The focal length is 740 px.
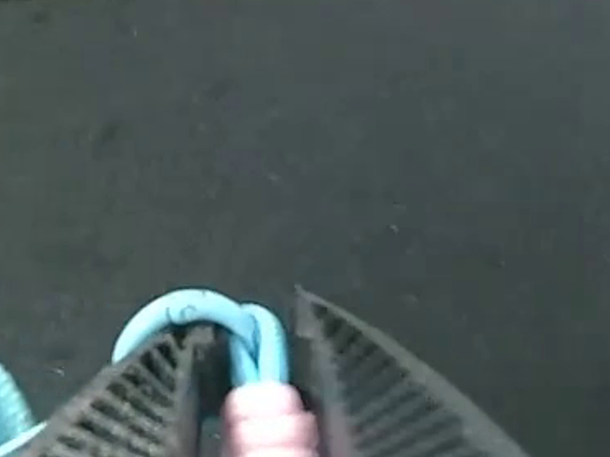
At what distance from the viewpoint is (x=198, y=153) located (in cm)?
33.0

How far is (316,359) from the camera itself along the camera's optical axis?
0.116 meters

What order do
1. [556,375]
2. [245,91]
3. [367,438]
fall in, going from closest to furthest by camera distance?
[367,438], [556,375], [245,91]

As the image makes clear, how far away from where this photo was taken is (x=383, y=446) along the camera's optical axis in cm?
9.4

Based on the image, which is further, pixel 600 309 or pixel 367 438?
pixel 600 309

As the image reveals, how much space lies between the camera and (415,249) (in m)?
0.292

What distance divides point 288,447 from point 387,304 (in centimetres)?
16.6

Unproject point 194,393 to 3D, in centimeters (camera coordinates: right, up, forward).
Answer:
(-1.7, -2.5, 11.3)

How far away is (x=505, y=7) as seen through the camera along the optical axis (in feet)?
1.232

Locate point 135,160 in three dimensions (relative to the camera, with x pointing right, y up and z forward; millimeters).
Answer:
(-75, 30, 330)

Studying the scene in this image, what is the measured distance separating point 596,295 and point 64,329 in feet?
0.649

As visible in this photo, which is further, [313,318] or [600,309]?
[600,309]

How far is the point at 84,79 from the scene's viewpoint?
0.364 m

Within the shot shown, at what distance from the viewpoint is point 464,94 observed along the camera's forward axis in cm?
34.0

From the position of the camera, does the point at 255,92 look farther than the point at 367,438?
Yes

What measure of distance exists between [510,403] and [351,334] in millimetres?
153

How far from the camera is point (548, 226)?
29.3 cm

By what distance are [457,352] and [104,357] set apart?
0.417 ft

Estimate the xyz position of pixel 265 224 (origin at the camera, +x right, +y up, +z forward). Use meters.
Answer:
(-0.016, 0.002, 0.304)

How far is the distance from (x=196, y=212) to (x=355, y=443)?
0.728 ft

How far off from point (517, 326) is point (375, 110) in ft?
0.401

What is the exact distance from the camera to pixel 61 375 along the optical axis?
0.886ft

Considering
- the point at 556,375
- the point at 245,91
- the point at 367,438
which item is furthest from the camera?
the point at 245,91
